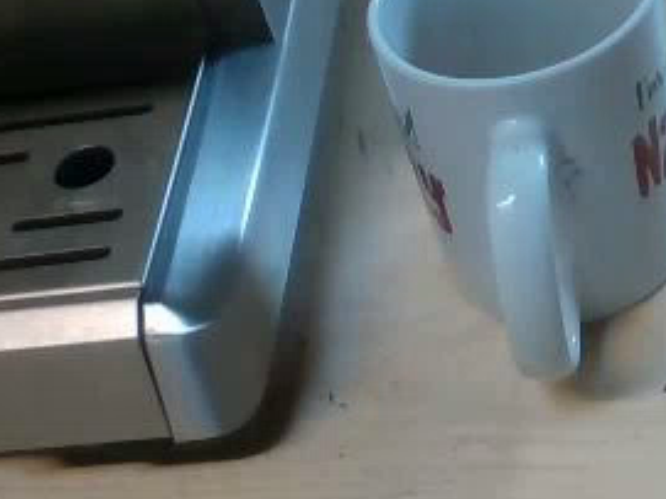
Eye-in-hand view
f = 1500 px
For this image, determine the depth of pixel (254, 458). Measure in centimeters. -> 44.6cm
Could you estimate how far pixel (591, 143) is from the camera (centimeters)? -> 40.1cm
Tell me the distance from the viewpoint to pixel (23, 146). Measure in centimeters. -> 48.7cm
